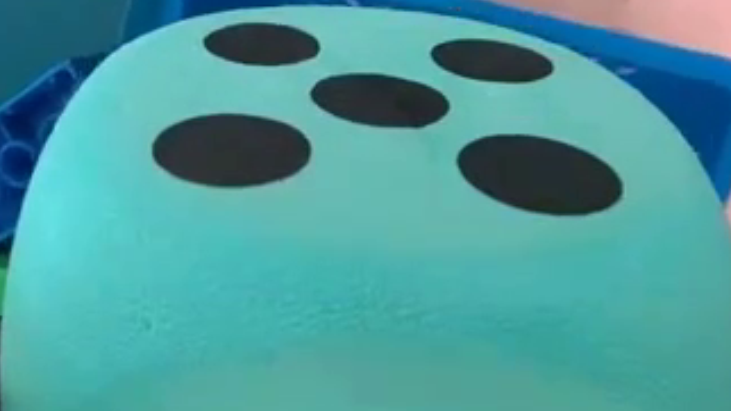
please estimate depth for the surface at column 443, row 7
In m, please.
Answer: Estimated at 0.139 m.
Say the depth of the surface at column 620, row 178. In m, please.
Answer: I'd estimate 0.081 m.
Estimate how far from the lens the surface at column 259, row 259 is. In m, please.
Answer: It's about 0.068 m away.
